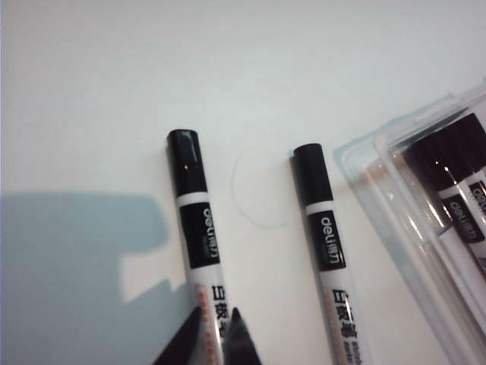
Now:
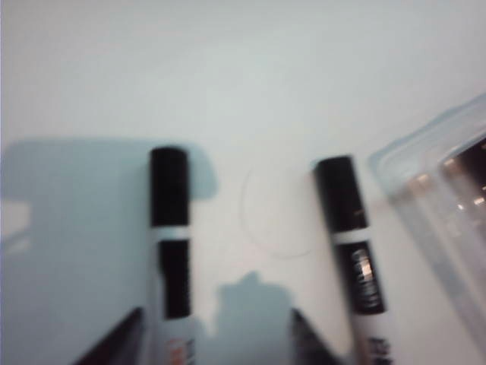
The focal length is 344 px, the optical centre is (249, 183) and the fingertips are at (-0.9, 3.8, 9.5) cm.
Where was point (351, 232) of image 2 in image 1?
[319, 203]
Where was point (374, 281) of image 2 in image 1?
[336, 243]
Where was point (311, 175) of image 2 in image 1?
[288, 161]
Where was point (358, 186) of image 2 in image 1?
[325, 168]
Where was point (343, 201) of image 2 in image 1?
[313, 179]
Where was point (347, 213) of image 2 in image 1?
[316, 188]
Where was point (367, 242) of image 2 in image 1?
[331, 211]
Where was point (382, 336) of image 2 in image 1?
[342, 288]
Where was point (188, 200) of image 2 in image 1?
[204, 172]
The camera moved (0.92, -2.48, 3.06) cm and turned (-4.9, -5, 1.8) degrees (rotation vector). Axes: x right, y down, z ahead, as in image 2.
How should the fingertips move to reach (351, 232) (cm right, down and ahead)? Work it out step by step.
Match in image 1: (319, 203)
Lens distortion: small
Corrected for the turn = (319, 203) rotated by (4.9, 5, -1.8) degrees = (351, 171)
Parallax in y = 171 - 232 = -61 px
Pixels from centre = 171 - 183 = -12 px
Depth = (focal length * move down - pixels from centre * move ahead) / parallax = (344 * (-2.48) - (-12) * 3.06) / (-61) = (-853.12 - (-36.72)) / (-61) = -816.4 / (-61) = 13.4 cm
Right of the camera = (x - centre x) * depth / focal length = (351 - 249) * 13.4 / 344 = 4.0 cm
Down from the camera = (y - centre y) * depth / focal length = (232 - 183) * 13.4 / 344 = 1.9 cm
Offset = (right, down, depth) - fingertips = (4.0, 1.9, 13.4) - (-0.9, 3.8, 9.5) = (4.9, -1.9, 3.9) cm
Between the fingers? no
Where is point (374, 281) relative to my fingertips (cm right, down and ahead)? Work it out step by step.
Match in image 1: (336, 243)
Lens distortion: small
Corrected for the turn = (336, 243) rotated by (4.9, 5, -1.8) degrees = (369, 211)
Parallax in y = 211 - 281 = -70 px
Pixels from centre = 211 - 183 = 28 px
Depth = (focal length * move down - pixels from centre * move ahead) / parallax = (344 * (-2.48) - 28 * 3.06) / (-70) = (-853.12 - 85.68) / (-70) = -938.8 / (-70) = 13.4 cm
Right of the camera = (x - centre x) * depth / focal length = (374 - 249) * 13.4 / 344 = 4.9 cm
Down from the camera = (y - centre y) * depth / focal length = (281 - 183) * 13.4 / 344 = 3.8 cm
Offset = (right, down, depth) - fingertips = (4.9, 3.8, 13.4) - (-0.9, 3.8, 9.5) = (5.8, 0.0, 3.9) cm
Between the fingers? no
